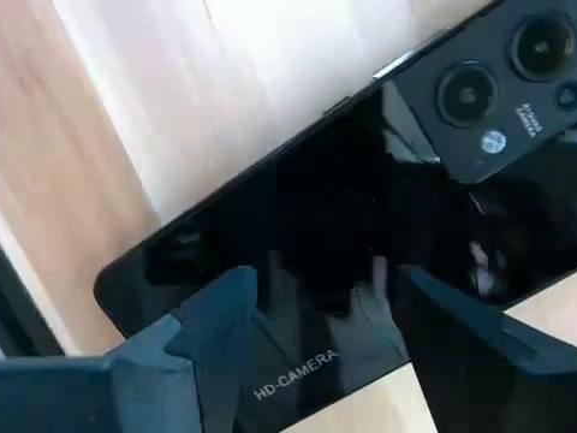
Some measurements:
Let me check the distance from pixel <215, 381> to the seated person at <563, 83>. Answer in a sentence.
I can't find the seated person in this picture.
I want to know how far the black phone at <393, 206> is from the camera. Answer in a sentence.
The depth of the black phone at <393, 206> is 4.1 inches.
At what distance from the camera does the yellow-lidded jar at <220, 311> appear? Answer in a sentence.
I'd need a view that shows the yellow-lidded jar, and this one doesn't.
